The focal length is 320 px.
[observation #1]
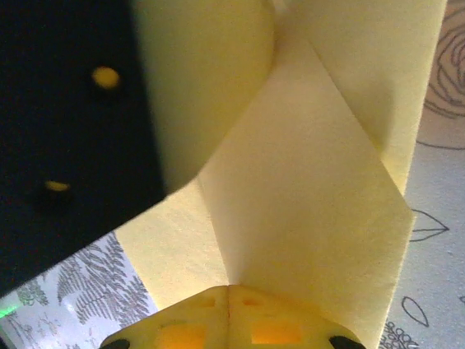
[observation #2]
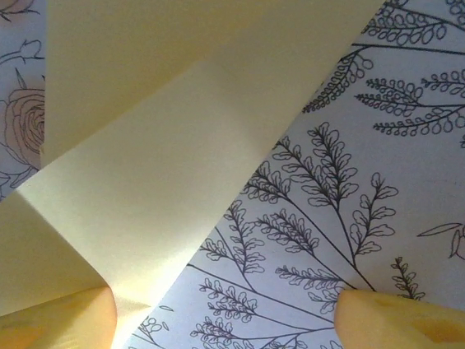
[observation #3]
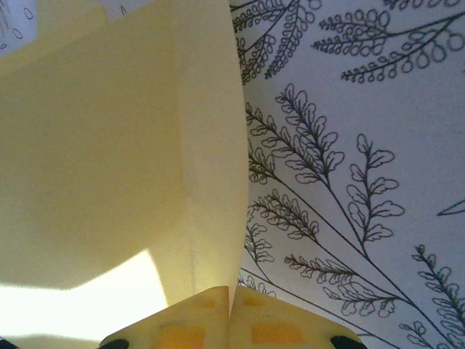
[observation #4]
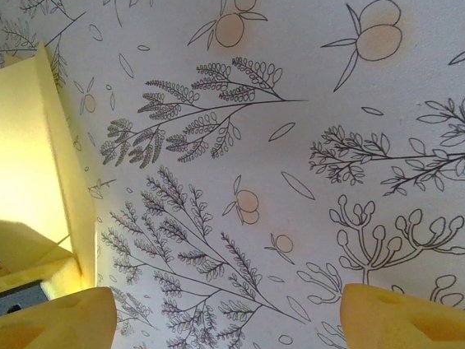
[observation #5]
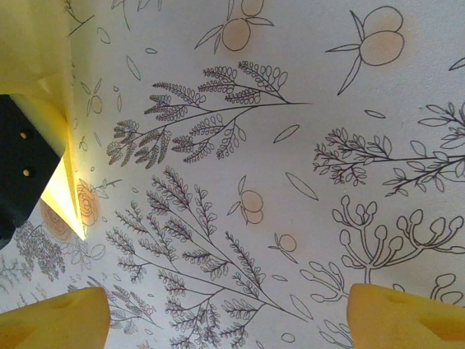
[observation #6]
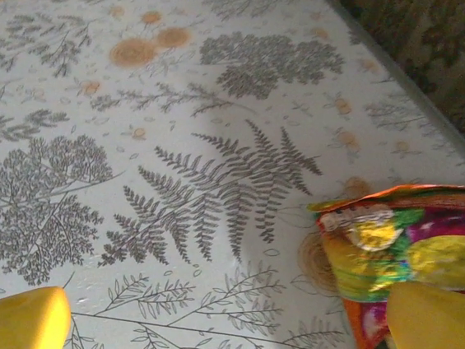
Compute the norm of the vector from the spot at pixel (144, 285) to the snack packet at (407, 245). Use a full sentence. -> The Euclidean distance from the spot at pixel (144, 285) to the snack packet at (407, 245) measures 149 millimeters.
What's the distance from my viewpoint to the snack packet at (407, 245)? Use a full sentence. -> The z-distance from the camera to the snack packet at (407, 245) is 177 millimeters.
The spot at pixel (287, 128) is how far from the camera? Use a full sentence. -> The spot at pixel (287, 128) appears at a camera distance of 251 millimeters.
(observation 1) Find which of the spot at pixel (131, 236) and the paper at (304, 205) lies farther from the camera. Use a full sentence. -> From the camera's viewpoint, the farther of the spot at pixel (131, 236) and the paper at (304, 205) is the spot at pixel (131, 236).
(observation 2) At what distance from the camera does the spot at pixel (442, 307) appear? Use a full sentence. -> The spot at pixel (442, 307) is at a depth of 74 millimeters.
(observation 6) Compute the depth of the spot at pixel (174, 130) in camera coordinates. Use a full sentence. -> The distance between the camera and the spot at pixel (174, 130) comes out to 243 millimeters.
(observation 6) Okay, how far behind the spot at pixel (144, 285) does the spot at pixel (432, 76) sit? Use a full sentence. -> With the spot at pixel (144, 285) set to zero depth, the spot at pixel (432, 76) sits at 143 millimeters.
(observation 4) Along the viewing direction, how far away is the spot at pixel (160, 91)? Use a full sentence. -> The camera sees the spot at pixel (160, 91) at a depth of 133 millimeters.
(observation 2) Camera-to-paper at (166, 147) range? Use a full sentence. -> The scene depth at the paper at (166, 147) is 81 millimeters.
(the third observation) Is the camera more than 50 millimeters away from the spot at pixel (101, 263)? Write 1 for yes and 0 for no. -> 1
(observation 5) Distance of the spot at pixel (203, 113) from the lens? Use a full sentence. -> The image puts the spot at pixel (203, 113) at a depth of 127 millimeters.
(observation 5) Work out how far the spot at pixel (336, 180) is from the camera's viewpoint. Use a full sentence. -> The distance from the camera to the spot at pixel (336, 180) is 104 millimeters.
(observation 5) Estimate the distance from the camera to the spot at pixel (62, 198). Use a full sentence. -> The spot at pixel (62, 198) has a depth from the camera of 185 millimeters.
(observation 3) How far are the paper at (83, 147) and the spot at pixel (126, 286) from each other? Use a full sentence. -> Going straight from the paper at (83, 147) to the spot at pixel (126, 286) covers 51 millimeters.
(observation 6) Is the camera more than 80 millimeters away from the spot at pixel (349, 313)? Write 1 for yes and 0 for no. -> 1
